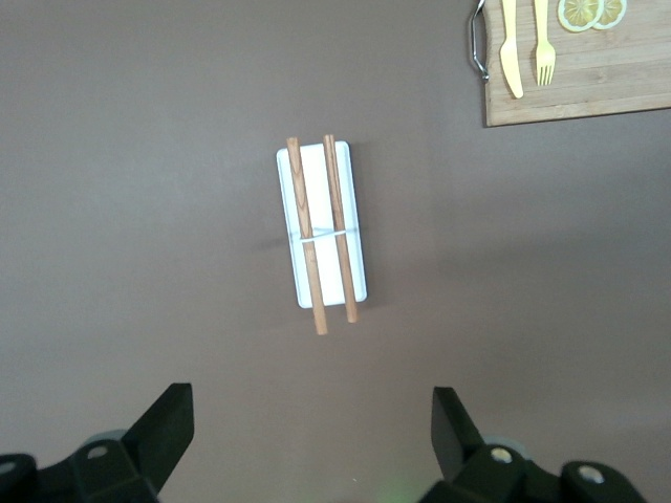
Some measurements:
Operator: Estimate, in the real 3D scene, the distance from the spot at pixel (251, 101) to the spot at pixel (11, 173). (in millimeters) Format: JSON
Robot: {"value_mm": 368}
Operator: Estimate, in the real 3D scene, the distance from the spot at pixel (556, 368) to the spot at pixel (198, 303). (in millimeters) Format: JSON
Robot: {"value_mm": 580}
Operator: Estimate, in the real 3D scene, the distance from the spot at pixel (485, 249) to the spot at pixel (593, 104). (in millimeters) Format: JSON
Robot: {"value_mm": 256}
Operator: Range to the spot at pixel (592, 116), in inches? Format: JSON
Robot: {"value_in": 23.2}
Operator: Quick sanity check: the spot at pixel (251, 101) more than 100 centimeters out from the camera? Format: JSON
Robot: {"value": false}
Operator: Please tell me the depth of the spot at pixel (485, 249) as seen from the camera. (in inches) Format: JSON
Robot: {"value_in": 24.5}
